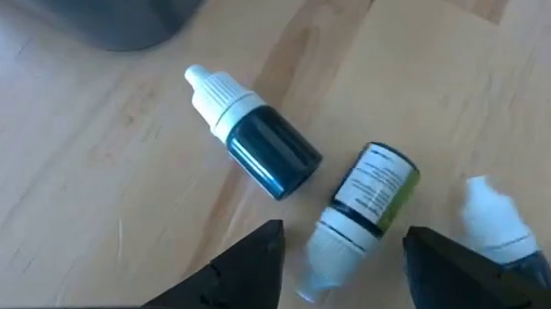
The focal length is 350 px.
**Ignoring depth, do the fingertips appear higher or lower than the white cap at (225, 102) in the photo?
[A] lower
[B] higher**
A

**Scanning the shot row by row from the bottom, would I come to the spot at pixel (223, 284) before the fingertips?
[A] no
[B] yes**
B

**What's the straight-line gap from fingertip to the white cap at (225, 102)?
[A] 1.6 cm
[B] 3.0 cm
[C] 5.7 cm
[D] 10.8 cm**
C

